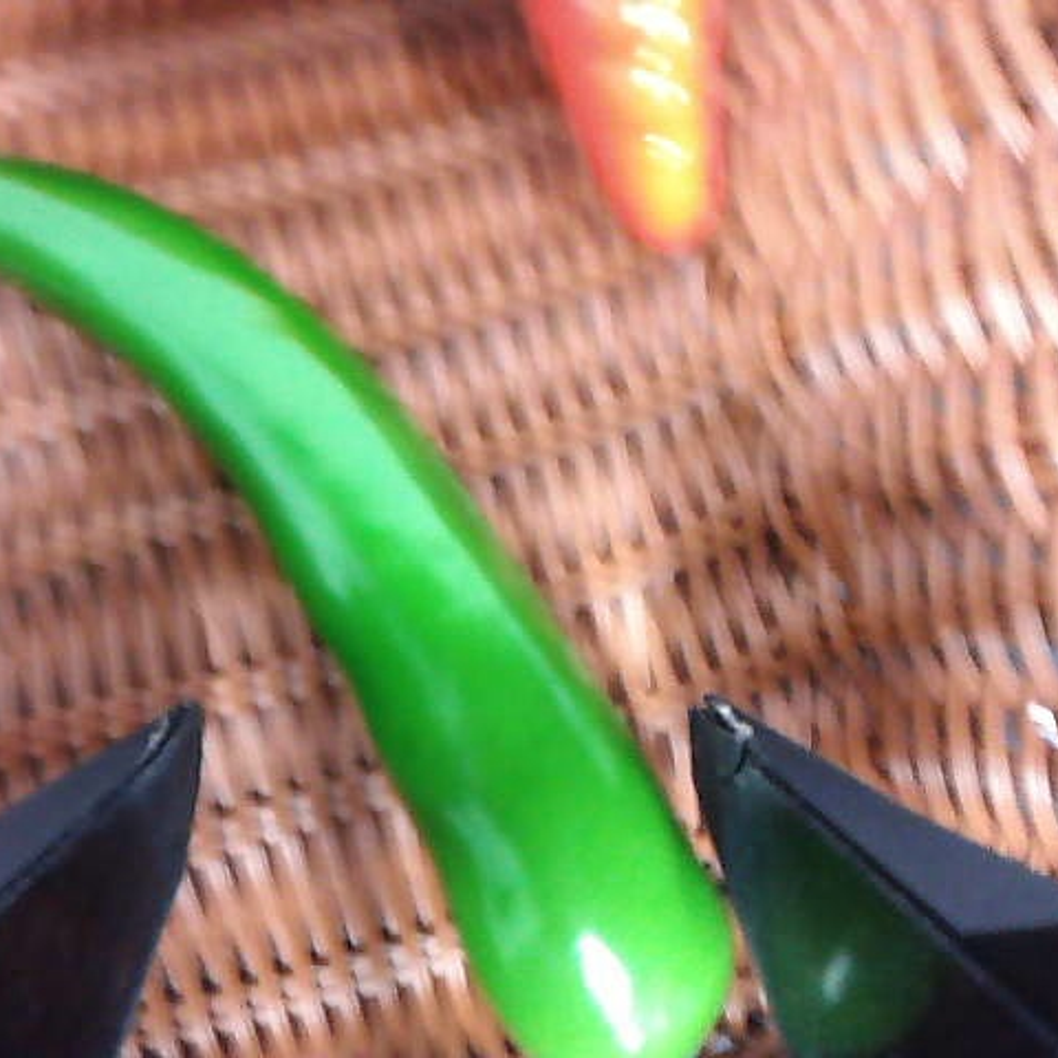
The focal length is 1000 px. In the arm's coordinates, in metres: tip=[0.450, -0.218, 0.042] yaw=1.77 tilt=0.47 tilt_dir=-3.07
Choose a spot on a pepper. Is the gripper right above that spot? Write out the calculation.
Pepper: pixel (393, 554)
Spot straight below the gripper: (450, 732)
Error right in the image ~ -0.008 m
Error up in the image ~ 0.022 m
Image right, in the arm's axes = (cos(yaw), sin(yaw)) = (cos(1.77), sin(1.77)) = (-0.198, 0.980)
Image up, in the arm's axes = (-sin(yaw), cos(yaw)) = (-0.980, -0.198)
Move = error right * image right + error up * image up = -0.008 * (-0.198, 0.980) + 0.022 * (-0.980, -0.198) = (-0.020, -0.012) m
New position = tip + move = (0.450, -0.218) + (-0.020, -0.012) = (0.430, -0.230) m
Length of the move = sqrt((-0.020)**2 + (-0.012)**2) = 0.023 m
Lined up (within 0.02 m)? 0.023 >= 0.02, so no
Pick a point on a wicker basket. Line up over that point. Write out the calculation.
Wicker basket: pixel (876, 441)
Spot straight below the gripper: (450, 732)
Error right in the image ~ 0.055 m
Error up in the image ~ 0.038 m
Image right, in the arm's axes = (cos(yaw), sin(yaw)) = (cos(1.77), sin(1.77)) = (-0.198, 0.980)
Image up, in the arm's axes = (-sin(yaw), cos(yaw)) = (-0.980, -0.198)
Move = error right * image right + error up * image up = 0.055 * (-0.198, 0.980) + 0.038 * (-0.980, -0.198) = (-0.048, 0.046) m
New position = tip + move = (0.450, -0.218) + (-0.048, 0.046) = (0.402, -0.172) m
Length of the move = sqrt((-0.048)**2 + 0.046**2) = 0.066 m
Already lined up (within 0.02 m)? 0.066 >= 0.02, so no
